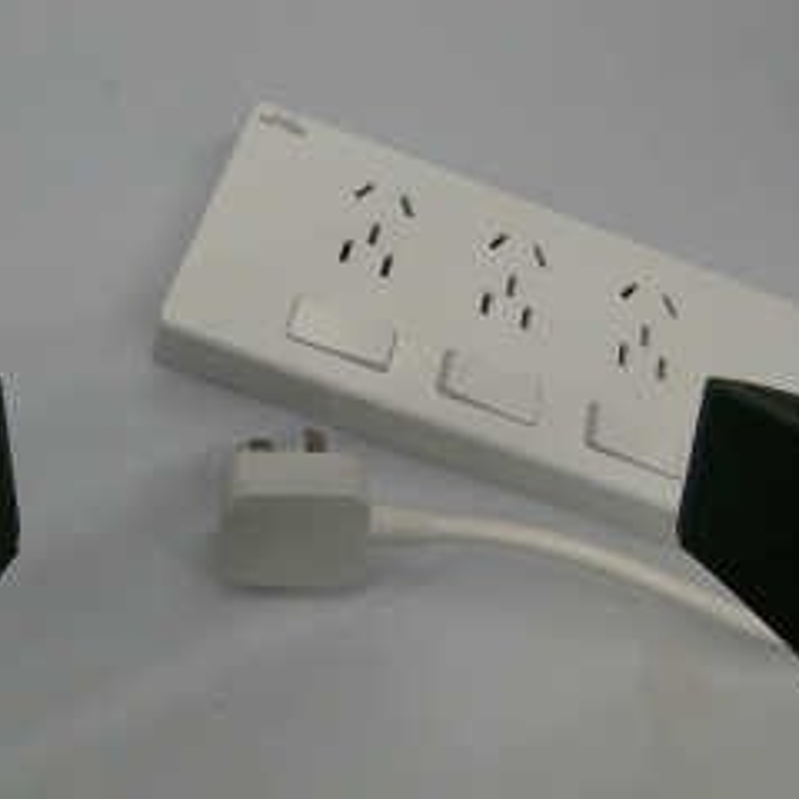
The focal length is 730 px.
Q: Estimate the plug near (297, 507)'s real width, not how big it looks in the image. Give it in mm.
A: about 35 millimetres
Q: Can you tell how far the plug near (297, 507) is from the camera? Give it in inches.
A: about 6.7 inches
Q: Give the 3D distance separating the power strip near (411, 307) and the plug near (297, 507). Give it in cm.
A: about 7.2 centimetres
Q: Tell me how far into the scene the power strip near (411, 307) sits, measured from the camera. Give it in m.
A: about 0.208 metres
